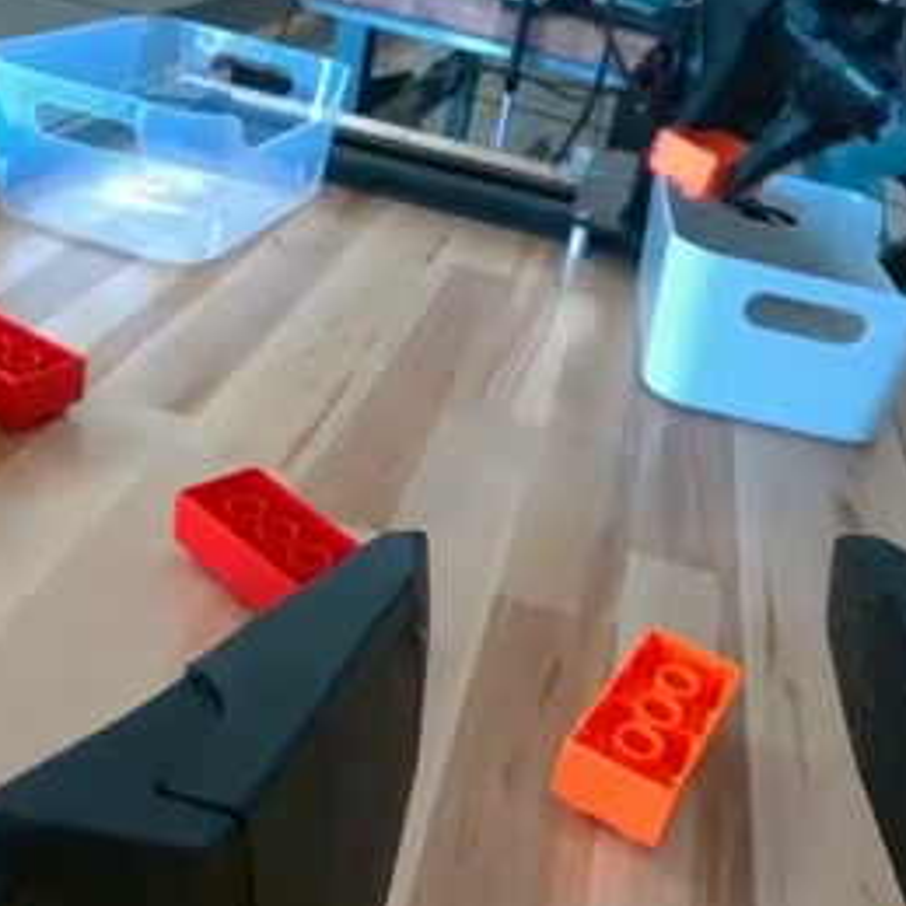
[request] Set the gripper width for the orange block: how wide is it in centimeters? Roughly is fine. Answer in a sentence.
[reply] That'd be about 3 centimetres.
